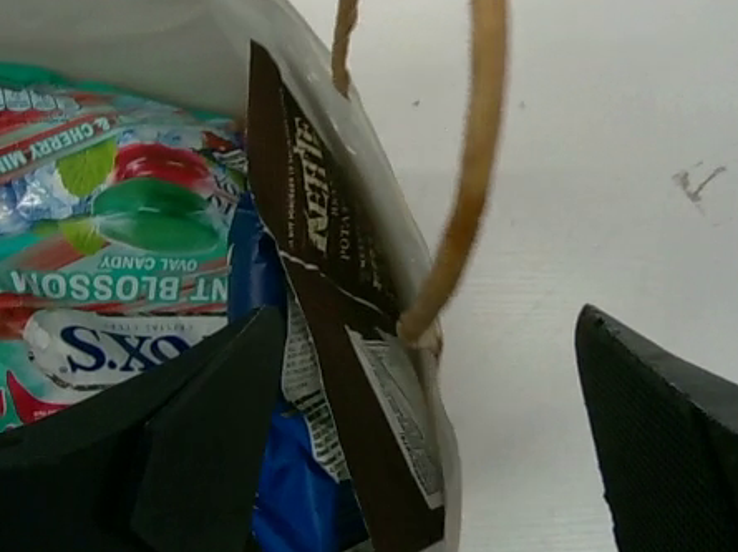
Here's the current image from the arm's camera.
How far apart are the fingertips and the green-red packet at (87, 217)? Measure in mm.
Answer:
Looks like 164 millimetres.
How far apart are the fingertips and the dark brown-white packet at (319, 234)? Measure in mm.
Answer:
Looks like 93 millimetres.
